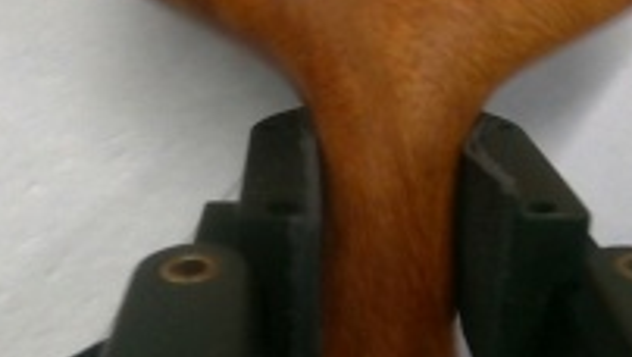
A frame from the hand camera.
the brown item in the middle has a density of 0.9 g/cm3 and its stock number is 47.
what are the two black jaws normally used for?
gripping and holding things
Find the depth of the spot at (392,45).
About 9.3 centimeters
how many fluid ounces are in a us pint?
there are 16 us fluid ounces in a us pint.
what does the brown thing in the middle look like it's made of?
it looks like it's made of wood.
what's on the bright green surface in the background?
the surface isn't green, it's whitish grey
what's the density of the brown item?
its density is 0.9 g/cm3.
